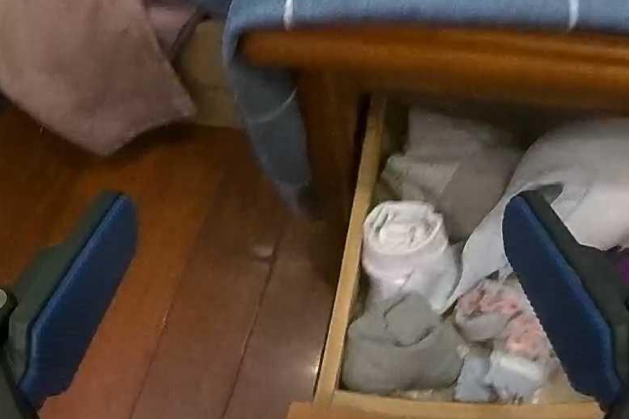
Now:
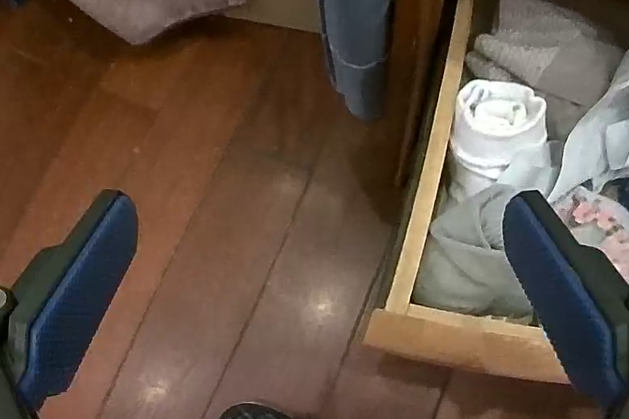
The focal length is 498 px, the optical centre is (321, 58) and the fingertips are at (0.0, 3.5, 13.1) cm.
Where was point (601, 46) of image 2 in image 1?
[500, 153]
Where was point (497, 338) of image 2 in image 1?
[418, 416]
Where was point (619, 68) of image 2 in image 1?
[513, 177]
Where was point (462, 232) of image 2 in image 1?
[373, 332]
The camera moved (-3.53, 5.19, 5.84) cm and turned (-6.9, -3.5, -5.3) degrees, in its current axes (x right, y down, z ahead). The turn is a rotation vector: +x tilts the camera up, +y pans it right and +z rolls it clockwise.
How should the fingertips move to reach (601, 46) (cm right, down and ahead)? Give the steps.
Match in image 1: (500, 153)
Lens distortion: too large to triangulate
Depth by eye ≈ 30.0 cm
Right of the camera ≈ 19.0 cm
Down from the camera ≈ -0.9 cm
Offset = (right, down, depth) - fingertips = (19.0, -0.9, 30.0) - (0.0, 3.5, 13.1) = (19.0, -4.4, 16.9) cm
If I closed now, would that point be between the fingertips? no
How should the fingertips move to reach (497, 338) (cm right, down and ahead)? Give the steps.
Match in image 1: (418, 416)
Lens distortion: too large to triangulate
Depth by eye ≈ 15.4 cm
Right of the camera ≈ 6.5 cm
Down from the camera ≈ 10.3 cm
Offset = (right, down, depth) - fingertips = (6.5, 10.3, 15.4) - (0.0, 3.5, 13.1) = (6.5, 6.8, 2.3) cm
If I closed now, would that point be between the fingertips? no
